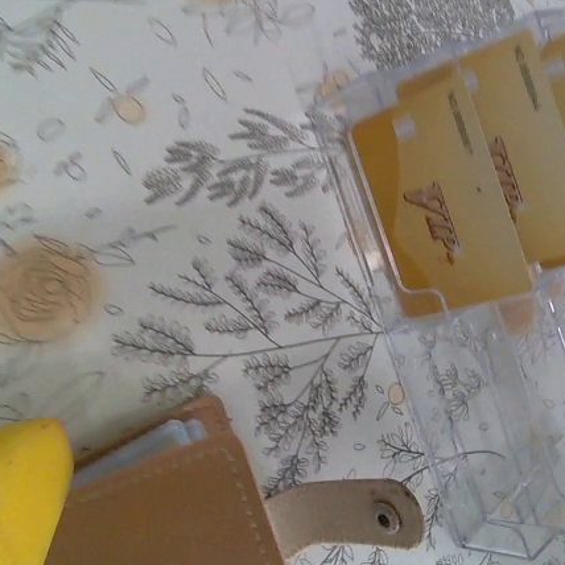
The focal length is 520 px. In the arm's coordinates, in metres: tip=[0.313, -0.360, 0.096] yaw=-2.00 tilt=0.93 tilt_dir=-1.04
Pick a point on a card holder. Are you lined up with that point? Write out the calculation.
Card holder: pixel (120, 520)
Spot straight below the gripper: (169, 421)
Error right in the picture ≈ -0.023 m
Error up in the picture ≈ -0.017 m
Picture right, in the arm's axes = (cos(yaw), sin(yaw)) = (cos(-2.00), sin(-2.00)) = (-0.416, -0.909)
Picture up, in the arm's axes = (-sin(yaw), cos(yaw)) = (0.909, -0.416)
Move = error right · picture right + error up · picture up = -0.023 · (-0.416, -0.909) + (-0.017) · (0.909, -0.416) = (-0.006, 0.028) m
New position = tip + move = (0.313, -0.360) + (-0.006, 0.028) = (0.307, -0.332) m
Distance to move = √((-0.006)² + 0.028²) = 0.029 m
Lined up (within 0.02 m)? 0.029 ≥ 0.02, so no
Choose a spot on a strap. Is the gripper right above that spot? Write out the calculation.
Strap: pixel (334, 512)
Spot straight below the gripper: (169, 421)
Error right in the picture ≈ 0.051 m
Error up in the picture ≈ -0.029 m
Picture right, in the arm's axes = (cos(yaw), sin(yaw)) = (cos(-2.00), sin(-2.00)) = (-0.416, -0.909)
Picture up, in the arm's axes = (-sin(yaw), cos(yaw)) = (0.909, -0.416)
Move = error right · picture right + error up · picture up = 0.051 · (-0.416, -0.909) + (-0.029) · (0.909, -0.416) = (-0.048, -0.034) m
New position = tip + move = (0.313, -0.360) + (-0.048, -0.034) = (0.265, -0.394) m
Distance to move = √((-0.048)² + (-0.034)²) = 0.059 m
Lined up (within 0.02 m)? 0.059 ≥ 0.02, so no
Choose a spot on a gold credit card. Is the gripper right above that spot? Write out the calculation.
Gold credit card: pixel (423, 151)
Spot straight below the gripper: (169, 421)
Error right in the picture ≈ 0.083 m
Error up in the picture ≈ 0.097 m
Picture right, in the arm's axes = (cos(yaw), sin(yaw)) = (cos(-2.00), sin(-2.00)) = (-0.416, -0.909)
Picture up, in the arm's axes = (-sin(yaw), cos(yaw)) = (0.909, -0.416)
Move = error right · picture right + error up · picture up = 0.083 · (-0.416, -0.909) + 0.097 · (0.909, -0.416) = (0.054, -0.116) m
New position = tip + move = (0.313, -0.360) + (0.054, -0.116) = (0.367, -0.476) m
Distance to move = √(0.054² + (-0.116)²) = 0.128 m
Lined up (within 0.02 m)? 0.128 ≥ 0.02, so no
